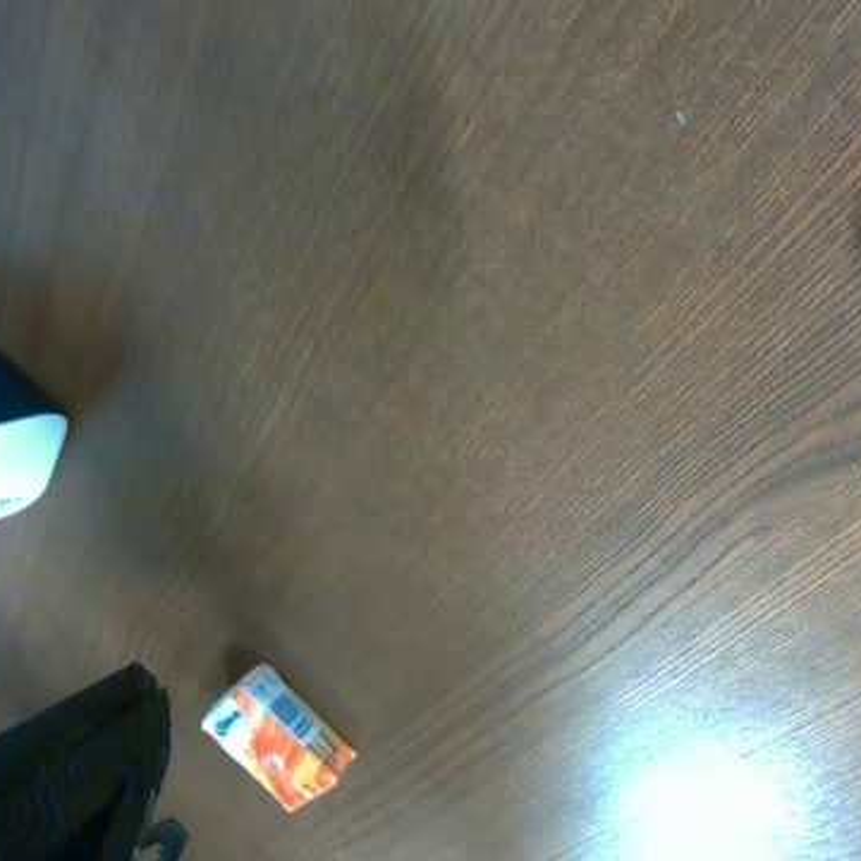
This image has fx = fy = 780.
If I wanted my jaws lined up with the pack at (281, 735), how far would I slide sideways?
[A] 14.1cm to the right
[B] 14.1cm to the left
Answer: B
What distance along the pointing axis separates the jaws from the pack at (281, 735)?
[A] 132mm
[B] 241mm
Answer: B
